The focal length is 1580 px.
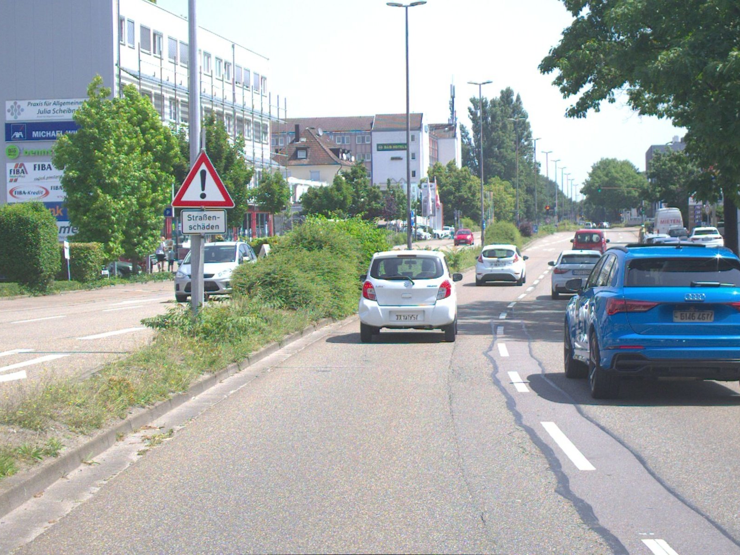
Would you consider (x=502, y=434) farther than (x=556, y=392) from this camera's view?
No

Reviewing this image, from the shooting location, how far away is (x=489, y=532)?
861 centimetres

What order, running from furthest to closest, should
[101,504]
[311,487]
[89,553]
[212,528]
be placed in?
[311,487] > [101,504] > [212,528] > [89,553]

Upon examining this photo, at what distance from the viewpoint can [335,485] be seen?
10.3 metres

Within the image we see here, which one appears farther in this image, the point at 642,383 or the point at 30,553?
the point at 642,383

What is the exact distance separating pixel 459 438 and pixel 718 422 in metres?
2.73

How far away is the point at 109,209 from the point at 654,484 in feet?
164

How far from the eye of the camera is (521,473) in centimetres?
1100

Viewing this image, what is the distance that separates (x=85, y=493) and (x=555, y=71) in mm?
27844

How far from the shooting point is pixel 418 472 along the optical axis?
1104cm

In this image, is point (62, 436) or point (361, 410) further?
point (361, 410)

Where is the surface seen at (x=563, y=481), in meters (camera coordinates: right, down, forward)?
(1.31, 1.37, 10.74)

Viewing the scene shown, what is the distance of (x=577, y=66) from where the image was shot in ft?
117

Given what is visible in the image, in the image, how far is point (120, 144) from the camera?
59.1 metres

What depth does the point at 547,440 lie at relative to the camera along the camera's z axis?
13074mm

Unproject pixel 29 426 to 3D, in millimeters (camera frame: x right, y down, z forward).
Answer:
(-2425, 1052, 11280)

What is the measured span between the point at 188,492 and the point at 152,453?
1.97 metres

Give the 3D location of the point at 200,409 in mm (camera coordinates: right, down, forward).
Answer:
(-1643, 1277, 15414)

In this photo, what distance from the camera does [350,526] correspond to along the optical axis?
8838mm

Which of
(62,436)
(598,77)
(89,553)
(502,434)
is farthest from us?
(598,77)

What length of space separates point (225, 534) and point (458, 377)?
1104cm

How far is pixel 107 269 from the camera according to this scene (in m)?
57.1

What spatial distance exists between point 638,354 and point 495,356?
26.1ft
